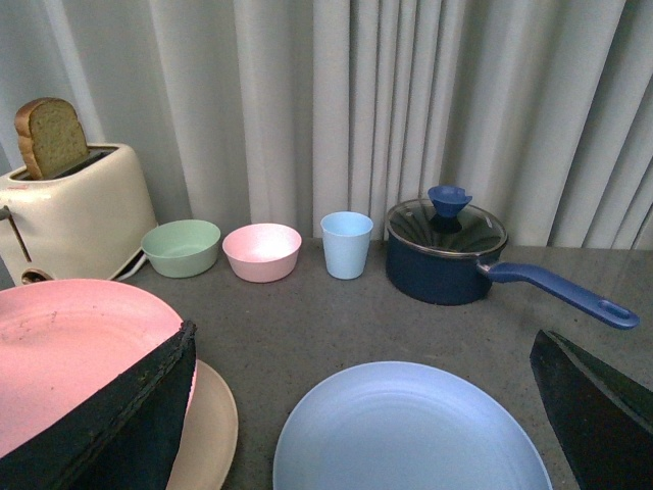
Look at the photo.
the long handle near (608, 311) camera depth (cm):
40
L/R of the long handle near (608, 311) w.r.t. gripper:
right
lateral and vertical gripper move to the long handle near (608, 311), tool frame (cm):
right by 27; down by 19
